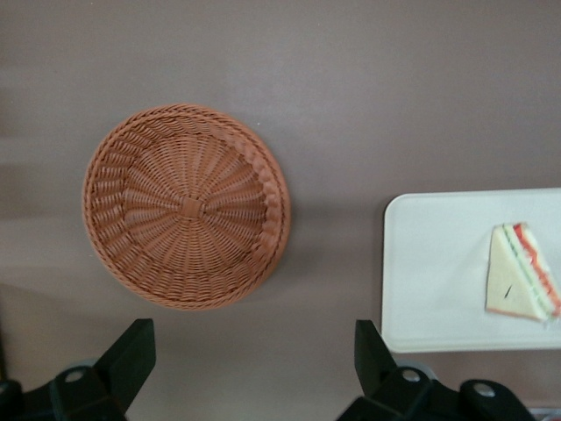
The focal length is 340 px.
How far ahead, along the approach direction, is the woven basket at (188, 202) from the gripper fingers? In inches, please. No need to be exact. 14
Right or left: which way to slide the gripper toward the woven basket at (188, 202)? left
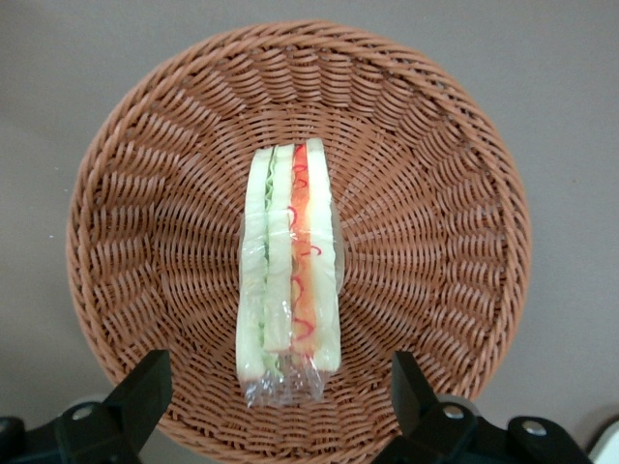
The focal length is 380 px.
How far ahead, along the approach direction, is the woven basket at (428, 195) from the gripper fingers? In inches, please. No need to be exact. 5
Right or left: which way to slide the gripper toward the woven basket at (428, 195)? right
